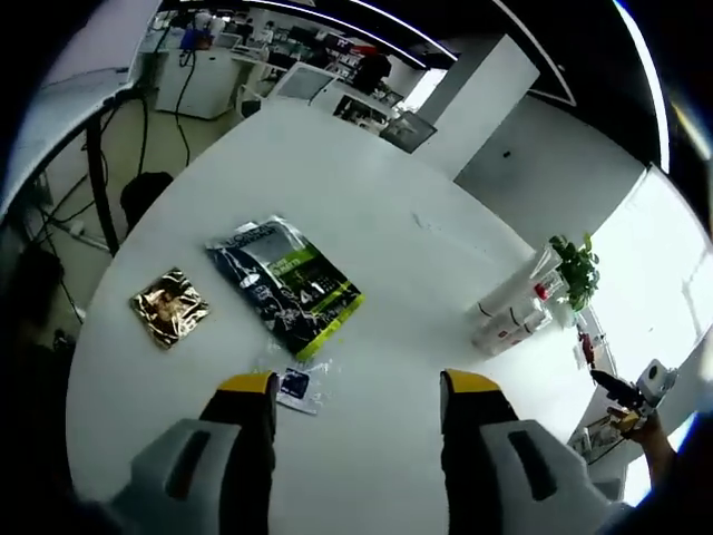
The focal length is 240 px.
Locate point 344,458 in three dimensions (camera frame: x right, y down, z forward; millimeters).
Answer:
(-13, 163, 151)

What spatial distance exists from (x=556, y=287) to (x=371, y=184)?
0.43 m

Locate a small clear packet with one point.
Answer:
(292,386)

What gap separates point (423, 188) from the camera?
695mm

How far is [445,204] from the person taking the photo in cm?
71.1

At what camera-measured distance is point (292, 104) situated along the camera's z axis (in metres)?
0.69

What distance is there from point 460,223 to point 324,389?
645mm

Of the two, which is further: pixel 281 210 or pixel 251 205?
pixel 281 210

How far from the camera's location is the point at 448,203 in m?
0.75

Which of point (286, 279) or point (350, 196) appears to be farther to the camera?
point (350, 196)

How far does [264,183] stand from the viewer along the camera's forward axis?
324 mm

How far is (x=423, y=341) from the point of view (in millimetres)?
285

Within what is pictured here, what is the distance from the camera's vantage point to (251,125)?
0.44m

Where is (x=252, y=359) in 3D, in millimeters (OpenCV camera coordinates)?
(-91, 78, 173)

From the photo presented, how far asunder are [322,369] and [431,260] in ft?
0.99

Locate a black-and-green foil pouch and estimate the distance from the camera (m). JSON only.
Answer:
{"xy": [286, 287], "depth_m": 0.231}

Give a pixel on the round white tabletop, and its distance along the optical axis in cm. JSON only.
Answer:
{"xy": [379, 256], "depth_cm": 34.9}

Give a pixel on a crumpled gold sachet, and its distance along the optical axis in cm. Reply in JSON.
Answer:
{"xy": [168, 308], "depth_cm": 15.2}

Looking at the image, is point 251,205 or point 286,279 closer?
point 286,279

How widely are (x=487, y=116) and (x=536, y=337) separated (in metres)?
2.80

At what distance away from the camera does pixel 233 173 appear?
11.98 inches
